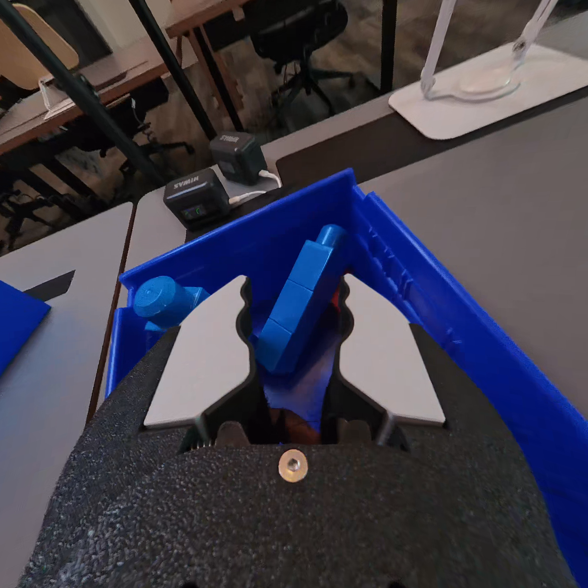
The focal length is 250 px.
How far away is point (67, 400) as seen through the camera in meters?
0.282

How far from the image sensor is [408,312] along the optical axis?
7.14 inches

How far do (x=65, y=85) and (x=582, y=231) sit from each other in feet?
2.146

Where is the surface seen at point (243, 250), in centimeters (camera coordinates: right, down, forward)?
(-4.6, -3.9, 22.2)

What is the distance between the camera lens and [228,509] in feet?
0.145

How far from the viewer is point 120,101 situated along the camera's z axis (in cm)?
119.5

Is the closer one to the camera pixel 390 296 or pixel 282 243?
pixel 390 296

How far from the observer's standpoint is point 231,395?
68mm

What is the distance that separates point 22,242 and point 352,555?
10.316 feet

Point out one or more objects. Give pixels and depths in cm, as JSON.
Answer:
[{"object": "finished three-block blue tower", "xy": [299, 305], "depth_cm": 20.0}]

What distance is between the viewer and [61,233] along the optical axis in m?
0.489

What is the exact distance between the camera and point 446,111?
353 mm

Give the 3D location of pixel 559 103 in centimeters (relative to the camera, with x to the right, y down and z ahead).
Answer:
(33.2, -23.8, 30.9)

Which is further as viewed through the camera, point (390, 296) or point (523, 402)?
point (390, 296)

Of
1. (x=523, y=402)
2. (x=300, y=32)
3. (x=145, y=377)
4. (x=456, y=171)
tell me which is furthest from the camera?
(x=300, y=32)

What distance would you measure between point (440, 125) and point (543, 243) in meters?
0.221

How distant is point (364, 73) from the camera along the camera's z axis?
1942 mm

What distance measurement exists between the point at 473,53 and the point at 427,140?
2.187 metres
